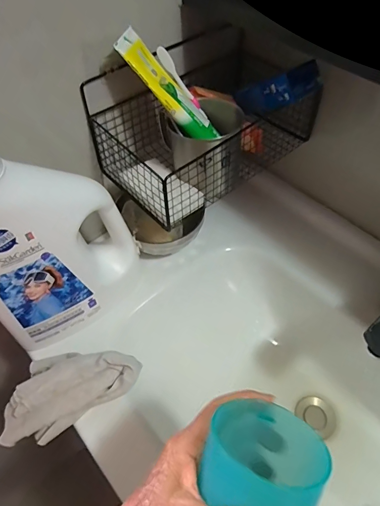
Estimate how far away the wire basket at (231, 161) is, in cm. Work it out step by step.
Edges: (141, 209), (322, 86)
Actual span ≈ 28.7 cm
Span in the image = √((322 − 141)² + (209 − 86)²) = 219 px
Focal length ≈ 360 px
Distance = focal length × actual span ÷ span in the image = 360 × 28.7 ÷ 219 = 47.2 cm
